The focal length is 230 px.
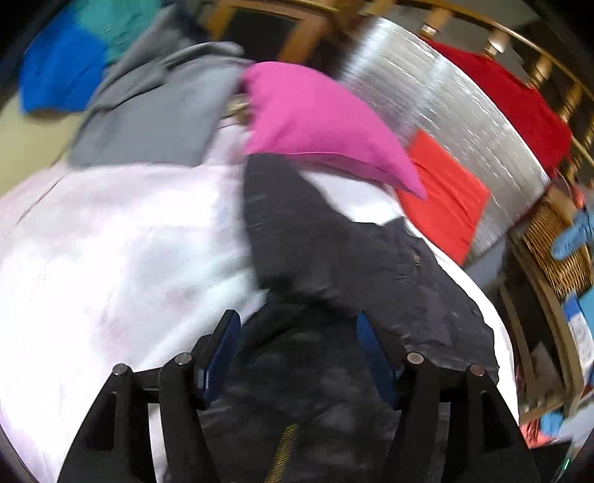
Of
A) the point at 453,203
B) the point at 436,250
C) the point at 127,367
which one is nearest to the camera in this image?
the point at 127,367

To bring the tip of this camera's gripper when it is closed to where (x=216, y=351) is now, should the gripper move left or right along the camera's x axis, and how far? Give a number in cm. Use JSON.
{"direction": "left", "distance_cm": 3.1}

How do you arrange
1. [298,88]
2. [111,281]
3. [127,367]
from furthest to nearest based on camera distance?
[298,88]
[111,281]
[127,367]

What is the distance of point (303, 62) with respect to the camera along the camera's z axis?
0.526m

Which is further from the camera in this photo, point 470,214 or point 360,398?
point 470,214

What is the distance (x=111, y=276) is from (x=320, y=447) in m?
0.243

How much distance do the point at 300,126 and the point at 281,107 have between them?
0.044 metres

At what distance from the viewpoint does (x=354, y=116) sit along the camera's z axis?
0.317 m

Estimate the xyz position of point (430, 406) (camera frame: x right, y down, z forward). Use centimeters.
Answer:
(3.9, 4.5, 4.8)

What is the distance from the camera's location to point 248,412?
0.129 metres

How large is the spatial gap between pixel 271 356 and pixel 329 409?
0.232 ft

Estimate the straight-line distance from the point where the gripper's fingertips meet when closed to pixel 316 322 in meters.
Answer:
0.088

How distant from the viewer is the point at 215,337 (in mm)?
86

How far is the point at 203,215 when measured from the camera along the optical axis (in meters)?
0.277

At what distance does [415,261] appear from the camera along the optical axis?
41.0 centimetres

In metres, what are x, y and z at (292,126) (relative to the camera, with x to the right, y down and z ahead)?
(-0.007, -0.179, 0.283)

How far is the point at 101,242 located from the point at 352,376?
0.981 ft

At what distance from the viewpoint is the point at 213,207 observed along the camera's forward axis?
0.971ft

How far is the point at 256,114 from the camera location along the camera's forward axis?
0.304 m

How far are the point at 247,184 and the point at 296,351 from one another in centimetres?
16.7

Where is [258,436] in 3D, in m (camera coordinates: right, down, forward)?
(-0.027, 0.127, 0.122)

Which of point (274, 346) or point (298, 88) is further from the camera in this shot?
point (298, 88)

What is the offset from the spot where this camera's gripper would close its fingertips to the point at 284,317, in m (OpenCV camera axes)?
(-0.011, 0.020, 0.066)

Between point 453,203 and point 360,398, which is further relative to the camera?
point 453,203

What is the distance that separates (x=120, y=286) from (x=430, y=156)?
900mm

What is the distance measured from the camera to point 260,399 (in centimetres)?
13.9

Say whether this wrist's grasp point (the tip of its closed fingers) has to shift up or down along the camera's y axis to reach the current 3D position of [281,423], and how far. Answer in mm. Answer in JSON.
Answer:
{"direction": "down", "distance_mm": 90}
